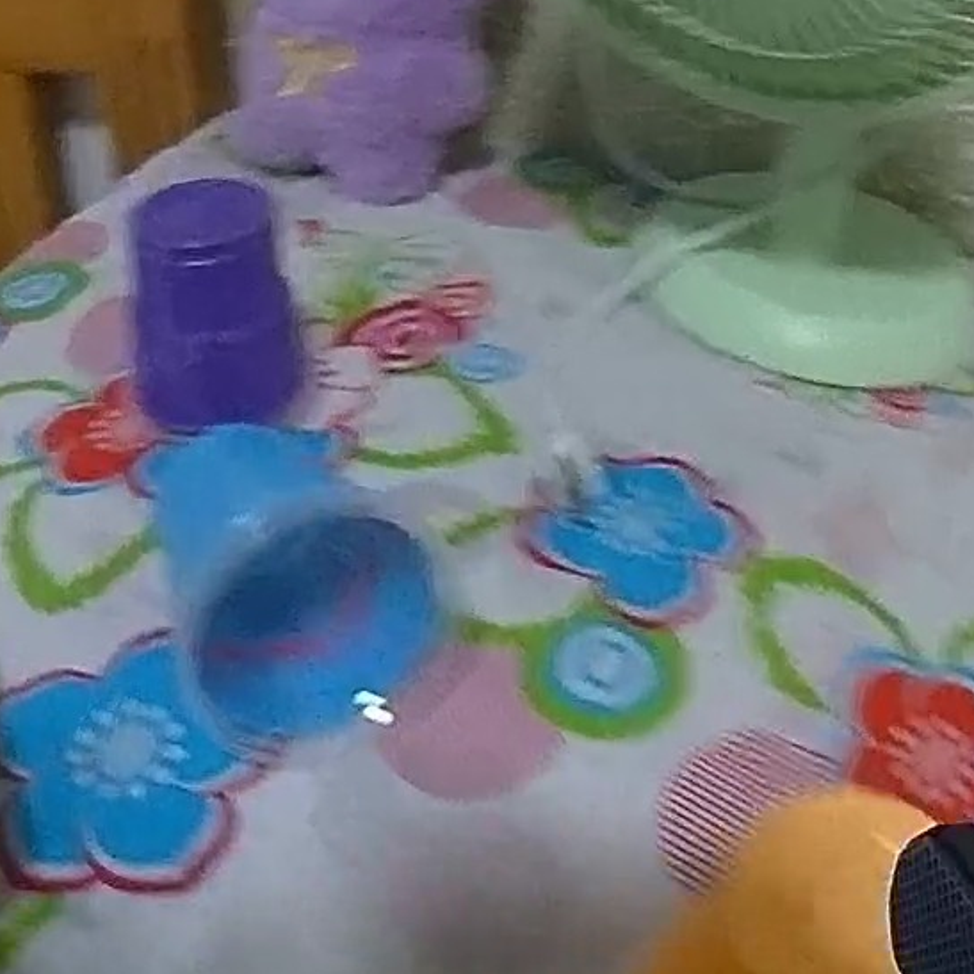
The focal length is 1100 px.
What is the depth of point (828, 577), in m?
0.35
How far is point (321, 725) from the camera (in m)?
0.30
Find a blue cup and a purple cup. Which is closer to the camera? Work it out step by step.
Blue cup: pixel (310, 606), depth: about 30.5 cm
Purple cup: pixel (221, 349), depth: about 36.9 cm
Comparison: 30.5 < 36.9
Answer: blue cup
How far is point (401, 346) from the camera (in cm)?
44.3
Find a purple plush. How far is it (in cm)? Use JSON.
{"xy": [369, 68], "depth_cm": 49.8}
